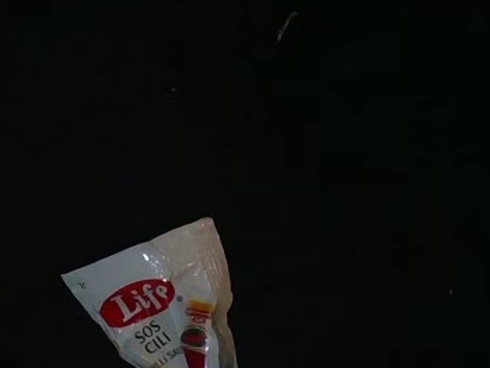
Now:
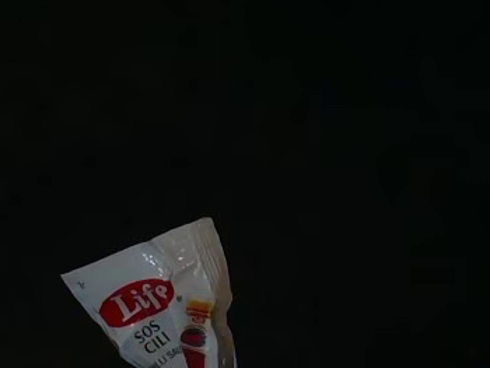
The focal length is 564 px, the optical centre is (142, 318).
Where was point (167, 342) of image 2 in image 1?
moved
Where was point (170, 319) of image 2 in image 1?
moved
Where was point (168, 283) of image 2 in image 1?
moved
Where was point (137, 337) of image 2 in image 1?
moved
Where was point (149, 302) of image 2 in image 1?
moved
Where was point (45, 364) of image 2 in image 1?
out of view
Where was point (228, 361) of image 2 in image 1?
on the gripper
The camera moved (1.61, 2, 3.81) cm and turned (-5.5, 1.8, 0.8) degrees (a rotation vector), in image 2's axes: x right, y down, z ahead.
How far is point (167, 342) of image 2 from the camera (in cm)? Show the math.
Same point in image 1: it moved, so can't triangulate
Estimated depth ≈ 11.4 cm
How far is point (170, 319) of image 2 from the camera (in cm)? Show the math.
Same point in image 1: it moved, so can't triangulate
Estimated depth ≈ 11.5 cm
